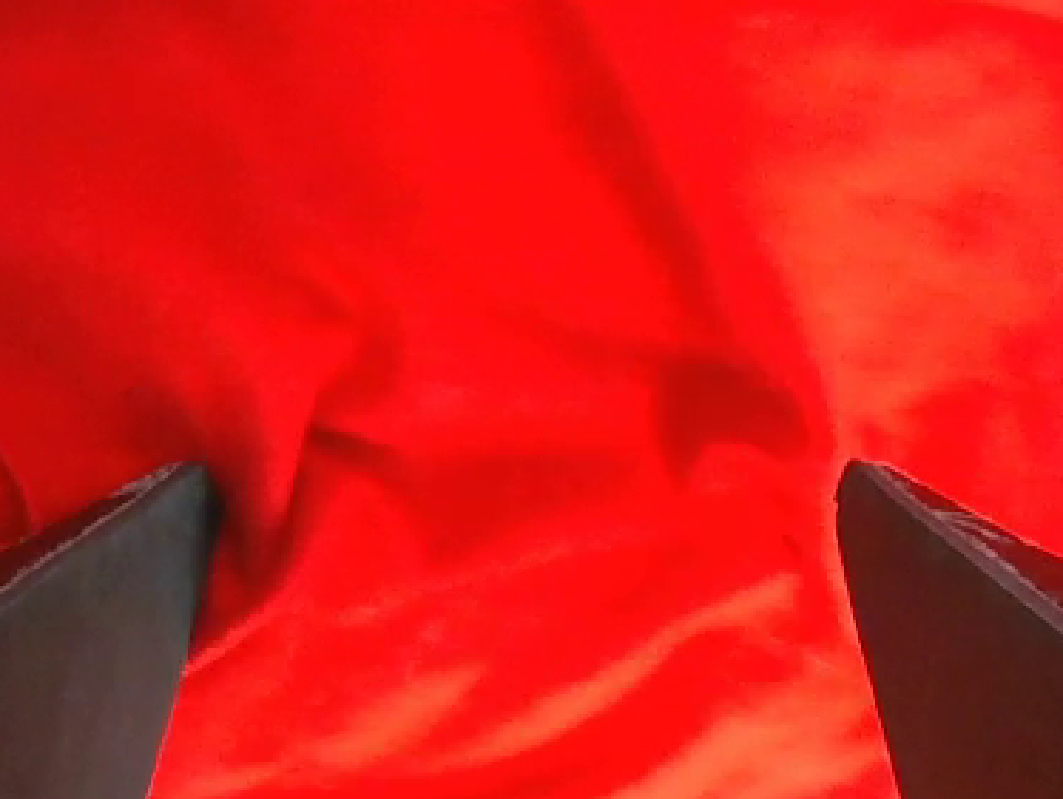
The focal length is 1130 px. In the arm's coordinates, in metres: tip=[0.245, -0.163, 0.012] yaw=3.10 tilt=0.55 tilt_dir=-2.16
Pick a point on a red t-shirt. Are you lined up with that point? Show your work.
Red t-shirt: pixel (515, 112)
Where the gripper would land: (492, 495)
Gap right in the picture ≈ 0.006 m
Gap up in the picture ≈ 0.050 m
Picture right, in the arm's axes = (cos(yaw), sin(yaw)) = (cos(3.10), sin(3.10)) = (-0.999, 0.042)
Picture up, in the arm's axes = (-sin(yaw), cos(yaw)) = (-0.042, -0.999)
Move = gap right * picture right + gap up * picture up = 0.006 * (-0.999, 0.042) + 0.050 * (-0.042, -0.999) = (-0.008, -0.050) m
New position = tip + move = (0.245, -0.163) + (-0.008, -0.050) = (0.237, -0.213) m
Length of the move = sqrt((-0.008)^2 + (-0.050)^2) = 0.051 m
Lined up (within 0.02 m)? 0.051 >= 0.02, so no
